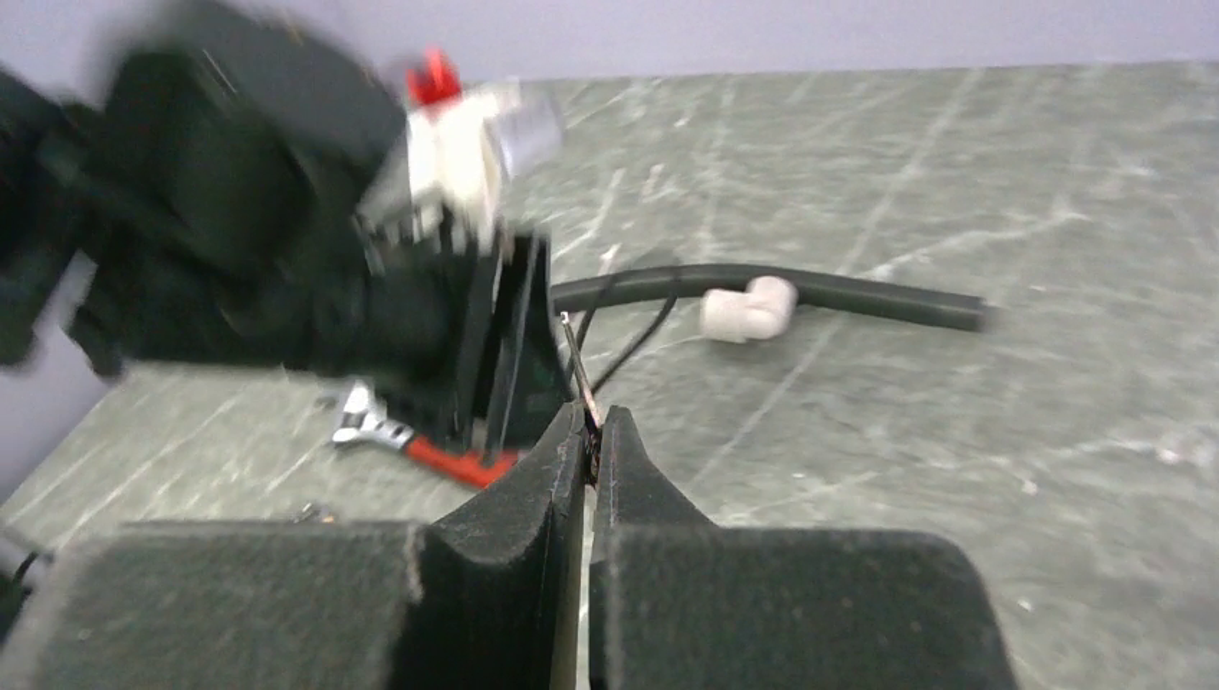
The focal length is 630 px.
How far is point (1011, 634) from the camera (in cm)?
31.8
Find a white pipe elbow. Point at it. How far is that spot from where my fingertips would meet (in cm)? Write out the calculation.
Where the fingertips would meet: pixel (596, 420), depth ~ 14.9 cm
White pipe elbow: pixel (742, 316), depth ~ 45.1 cm
Forward = object depth - fingertip depth = 45.1 - 14.9 = 30.2 cm
Right of the fingertips ~ 9.4 cm
Down from the fingertips ~ -3.7 cm
Distance = sqrt(forward**2 + right**2 + down**2) = sqrt(30.2**2 + 9.4**2 + (-3.7)**2) = 31.8 cm
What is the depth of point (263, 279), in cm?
19.2
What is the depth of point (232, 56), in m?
0.146
